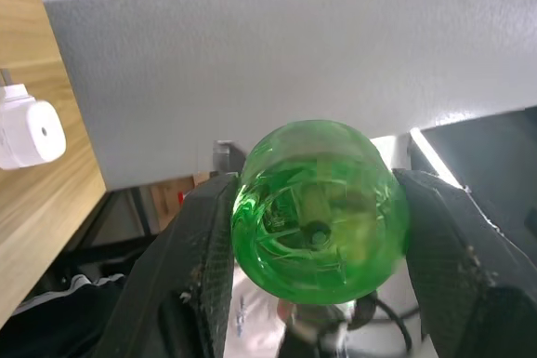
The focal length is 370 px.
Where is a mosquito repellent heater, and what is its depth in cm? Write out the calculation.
Location: (22, 129)
Opposite edges: (28, 93), (28, 166)
Size in the image = 166 - 93 = 73 px
Physical size ≈ 6.8 cm
Distance = focal length * physical size / size in the image = 370 * 6.8 / 73 = 34.5 cm
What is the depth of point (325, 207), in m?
0.080
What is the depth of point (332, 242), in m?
0.082
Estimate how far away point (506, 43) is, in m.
0.807
